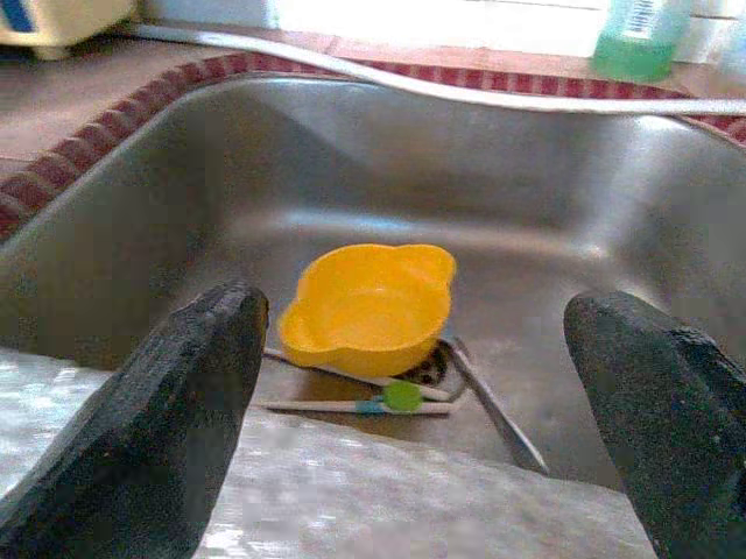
- Do you know how wide the yellow bowl is?
- roughly 10.4 cm
